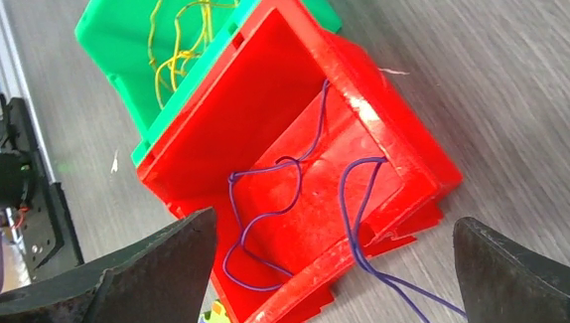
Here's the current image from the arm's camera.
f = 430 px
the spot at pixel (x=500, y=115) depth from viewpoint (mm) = 204
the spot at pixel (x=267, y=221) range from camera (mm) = 301
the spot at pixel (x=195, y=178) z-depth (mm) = 285
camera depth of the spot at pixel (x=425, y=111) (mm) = 231
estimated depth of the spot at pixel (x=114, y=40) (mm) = 323
